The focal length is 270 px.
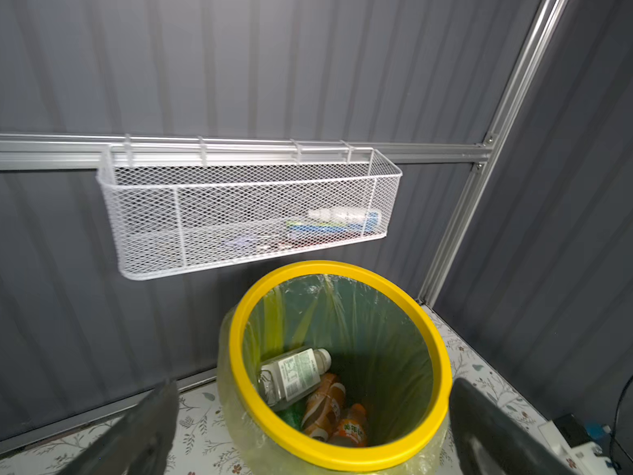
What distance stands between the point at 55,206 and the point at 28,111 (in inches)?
4.19

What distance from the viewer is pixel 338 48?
40.8 cm

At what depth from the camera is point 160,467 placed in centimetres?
8.3

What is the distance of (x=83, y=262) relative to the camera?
0.389 m

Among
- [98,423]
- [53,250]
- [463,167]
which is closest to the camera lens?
[53,250]

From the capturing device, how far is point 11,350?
40.2cm

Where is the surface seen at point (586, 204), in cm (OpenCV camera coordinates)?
(53.8, -6.1, 55.1)

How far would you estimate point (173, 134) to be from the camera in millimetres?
364

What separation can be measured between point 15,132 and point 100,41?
132 mm

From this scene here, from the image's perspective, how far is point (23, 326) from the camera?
39.4 cm

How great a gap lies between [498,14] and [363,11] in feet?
1.011

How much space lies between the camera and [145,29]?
0.303m

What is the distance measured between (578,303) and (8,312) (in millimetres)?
1008

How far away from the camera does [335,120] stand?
465 mm

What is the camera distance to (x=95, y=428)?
480 mm

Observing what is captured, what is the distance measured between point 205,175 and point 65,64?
17.1 cm

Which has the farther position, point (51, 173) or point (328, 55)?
point (328, 55)

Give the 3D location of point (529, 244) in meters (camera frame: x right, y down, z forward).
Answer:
(0.500, 0.016, 0.647)

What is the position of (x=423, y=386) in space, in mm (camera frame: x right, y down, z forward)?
(134, 175, 343)

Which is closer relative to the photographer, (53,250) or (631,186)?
(53,250)

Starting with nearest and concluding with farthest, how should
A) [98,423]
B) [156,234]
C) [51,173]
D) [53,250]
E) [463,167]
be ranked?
1. [156,234]
2. [51,173]
3. [53,250]
4. [98,423]
5. [463,167]

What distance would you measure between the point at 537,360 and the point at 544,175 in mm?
407

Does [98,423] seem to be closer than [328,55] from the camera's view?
No
